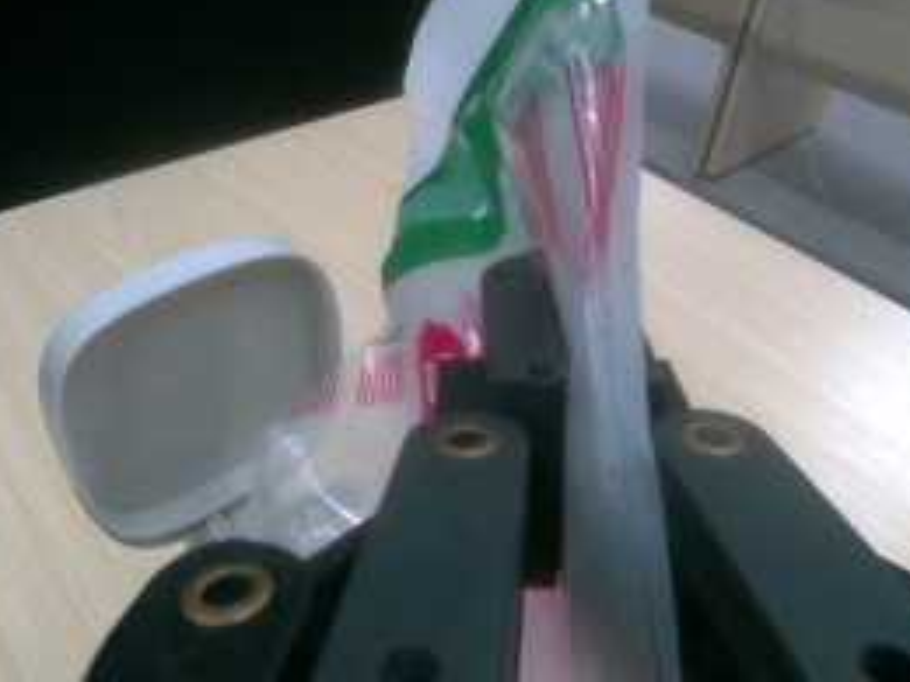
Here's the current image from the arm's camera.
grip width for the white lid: 74 mm
